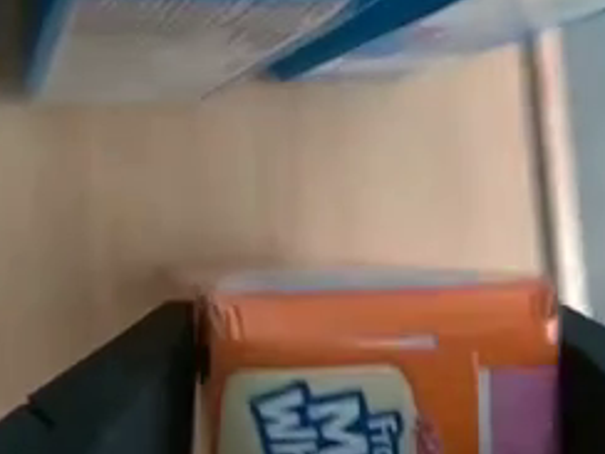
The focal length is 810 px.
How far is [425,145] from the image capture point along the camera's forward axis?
227 mm

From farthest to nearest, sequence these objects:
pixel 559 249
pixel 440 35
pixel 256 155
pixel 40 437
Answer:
pixel 559 249
pixel 256 155
pixel 440 35
pixel 40 437

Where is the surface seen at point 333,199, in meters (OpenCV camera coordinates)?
(0.008, -0.008, 0.217)

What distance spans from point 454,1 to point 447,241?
117 millimetres

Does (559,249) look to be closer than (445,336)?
No

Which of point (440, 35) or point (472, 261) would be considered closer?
point (440, 35)

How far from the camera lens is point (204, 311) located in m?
0.090

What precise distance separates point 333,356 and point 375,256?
5.39 inches

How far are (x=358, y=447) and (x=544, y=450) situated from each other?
21mm

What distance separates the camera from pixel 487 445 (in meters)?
0.089

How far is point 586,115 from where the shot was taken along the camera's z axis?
1.389 m

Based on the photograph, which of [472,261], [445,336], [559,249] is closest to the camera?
[445,336]

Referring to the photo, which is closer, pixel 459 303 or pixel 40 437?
pixel 40 437

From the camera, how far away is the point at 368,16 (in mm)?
148

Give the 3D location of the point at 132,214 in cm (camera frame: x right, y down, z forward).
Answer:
(-4.2, -0.3, 19.7)

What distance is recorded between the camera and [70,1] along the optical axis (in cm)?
10.5

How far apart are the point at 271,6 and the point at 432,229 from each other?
0.420ft

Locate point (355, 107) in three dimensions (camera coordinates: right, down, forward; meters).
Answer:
(0.015, -0.033, 0.219)

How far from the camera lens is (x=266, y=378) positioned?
86 millimetres

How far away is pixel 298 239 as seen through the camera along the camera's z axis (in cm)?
21.3

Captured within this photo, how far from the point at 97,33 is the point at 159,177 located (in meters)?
0.081

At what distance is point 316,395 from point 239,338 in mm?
10

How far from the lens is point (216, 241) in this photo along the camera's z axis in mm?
205
